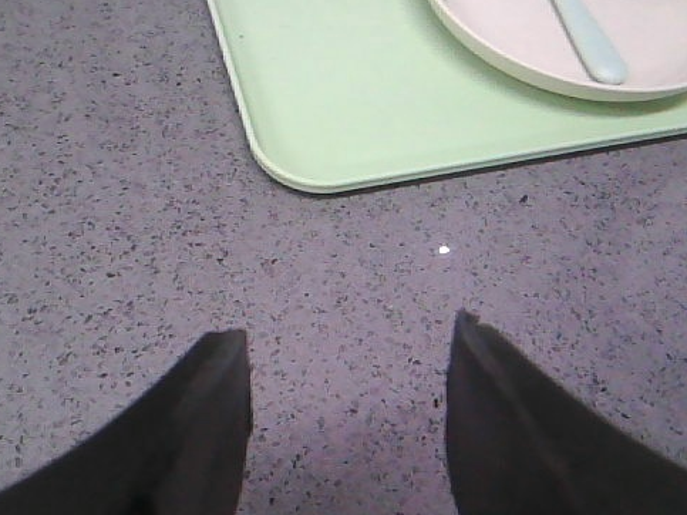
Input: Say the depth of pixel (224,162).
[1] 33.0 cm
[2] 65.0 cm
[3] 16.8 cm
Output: [1] 33.0 cm
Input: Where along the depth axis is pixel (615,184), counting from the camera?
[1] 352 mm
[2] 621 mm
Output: [1] 352 mm
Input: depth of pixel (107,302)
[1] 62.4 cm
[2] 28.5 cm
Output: [2] 28.5 cm
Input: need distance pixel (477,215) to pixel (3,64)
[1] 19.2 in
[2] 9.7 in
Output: [2] 9.7 in
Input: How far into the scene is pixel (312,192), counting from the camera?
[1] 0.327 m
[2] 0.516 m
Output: [1] 0.327 m
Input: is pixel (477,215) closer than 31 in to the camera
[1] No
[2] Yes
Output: [2] Yes
